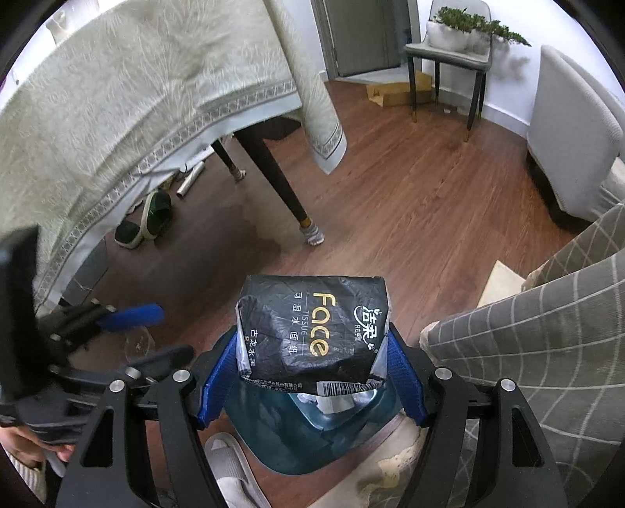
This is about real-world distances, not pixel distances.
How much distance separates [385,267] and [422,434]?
441 millimetres

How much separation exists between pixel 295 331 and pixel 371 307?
37 millimetres

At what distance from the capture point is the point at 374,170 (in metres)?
0.86

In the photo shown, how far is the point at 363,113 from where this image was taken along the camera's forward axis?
1.15 meters

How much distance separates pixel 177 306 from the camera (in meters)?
0.70

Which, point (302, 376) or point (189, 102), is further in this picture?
point (189, 102)

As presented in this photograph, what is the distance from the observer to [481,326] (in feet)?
0.72

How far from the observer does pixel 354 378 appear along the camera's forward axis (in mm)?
98

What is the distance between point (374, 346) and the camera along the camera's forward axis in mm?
100

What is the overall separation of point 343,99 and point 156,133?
1.50 m

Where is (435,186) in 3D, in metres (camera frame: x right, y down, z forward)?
(0.447, -0.282, 0.757)

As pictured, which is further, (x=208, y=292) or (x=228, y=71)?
(x=208, y=292)

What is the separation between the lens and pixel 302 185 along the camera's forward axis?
0.88 metres

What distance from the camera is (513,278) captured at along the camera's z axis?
1.700 feet

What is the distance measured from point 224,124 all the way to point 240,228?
561 millimetres

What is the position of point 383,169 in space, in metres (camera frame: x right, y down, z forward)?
(0.272, -0.362, 0.849)

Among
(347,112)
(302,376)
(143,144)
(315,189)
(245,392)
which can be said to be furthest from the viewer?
(347,112)

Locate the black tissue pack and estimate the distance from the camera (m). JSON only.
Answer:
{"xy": [313, 331], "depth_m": 0.105}
